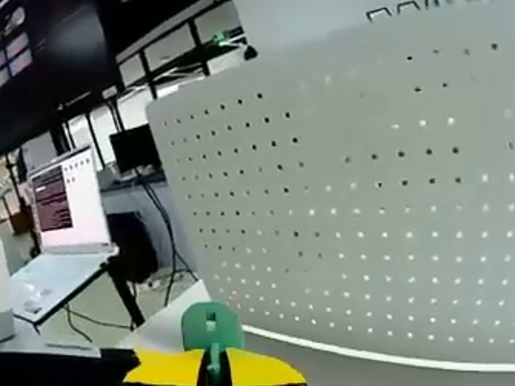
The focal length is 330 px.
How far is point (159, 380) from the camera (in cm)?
7.8
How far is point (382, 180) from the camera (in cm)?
26.5
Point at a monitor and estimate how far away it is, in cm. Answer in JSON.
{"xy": [134, 146], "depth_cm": 287.5}
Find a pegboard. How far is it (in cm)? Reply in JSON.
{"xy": [445, 185], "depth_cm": 22.4}
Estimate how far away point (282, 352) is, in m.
0.413
